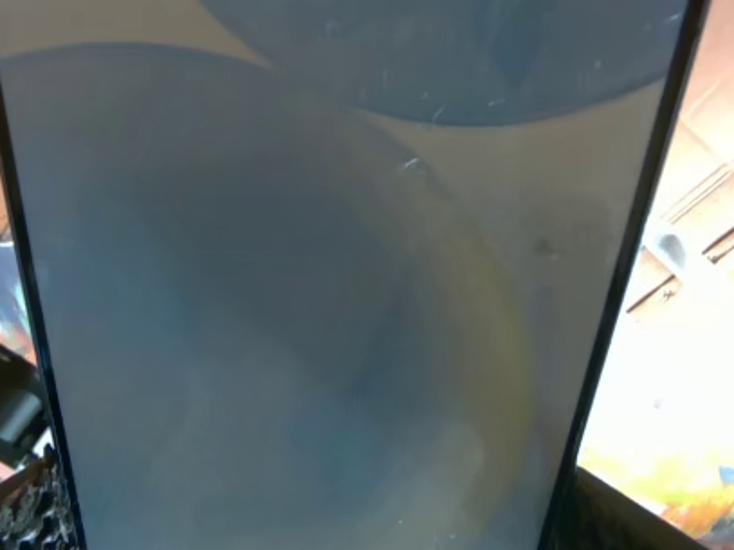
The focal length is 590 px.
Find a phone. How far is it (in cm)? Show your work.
Position in the image: (334, 145)
Opposite edges: (24, 279), (624, 279)
Size in pixels = 624 - 24 = 600 px
Physical size ≈ 7.6 cm
Distance from the camera = focal length * physical size / size in pixels = 590 * 7.6 / 600 = 7.5 cm
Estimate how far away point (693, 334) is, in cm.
94.1
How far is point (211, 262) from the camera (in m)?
0.074
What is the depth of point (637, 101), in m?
0.065
